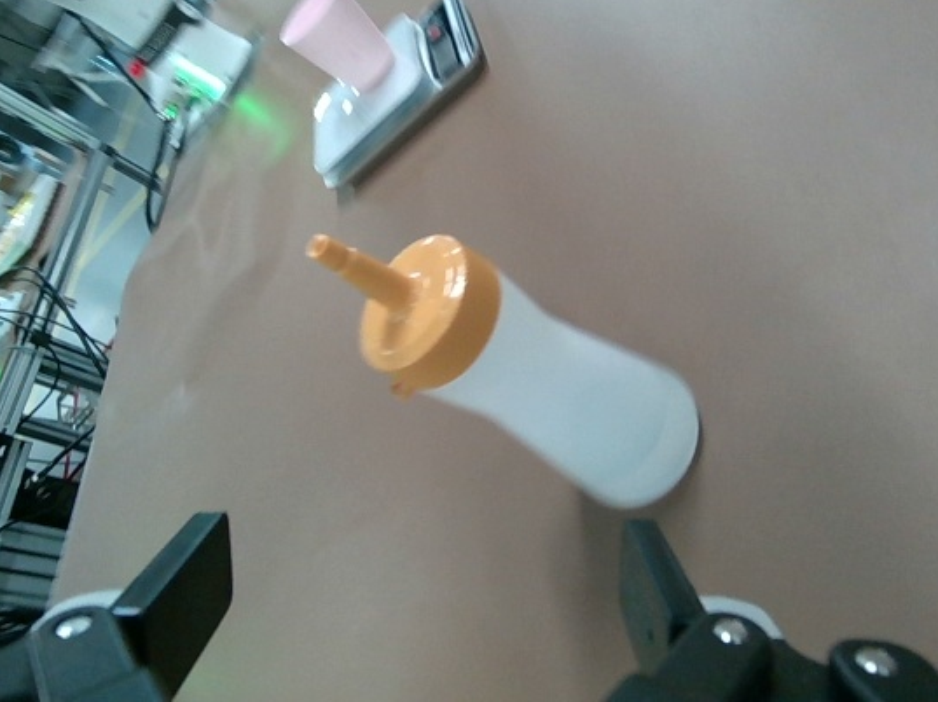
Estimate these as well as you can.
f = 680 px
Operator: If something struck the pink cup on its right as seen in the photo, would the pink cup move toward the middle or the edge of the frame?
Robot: the edge
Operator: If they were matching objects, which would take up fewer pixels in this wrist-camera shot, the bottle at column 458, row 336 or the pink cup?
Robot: the pink cup
